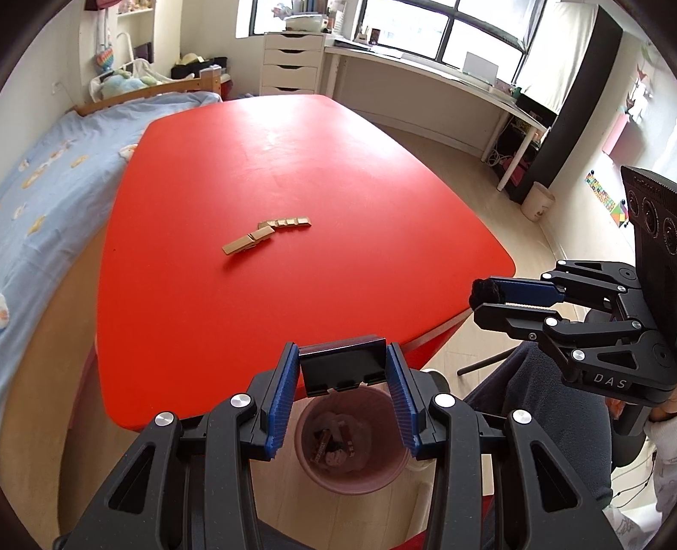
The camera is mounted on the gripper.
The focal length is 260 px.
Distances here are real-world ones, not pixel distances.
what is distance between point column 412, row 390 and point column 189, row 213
around 0.317 m
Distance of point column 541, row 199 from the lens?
around 1.292 m
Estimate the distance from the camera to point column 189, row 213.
around 0.287 m
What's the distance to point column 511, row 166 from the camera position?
around 1.391 m
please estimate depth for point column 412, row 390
around 0.083 m
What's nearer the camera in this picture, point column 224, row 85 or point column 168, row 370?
point column 168, row 370
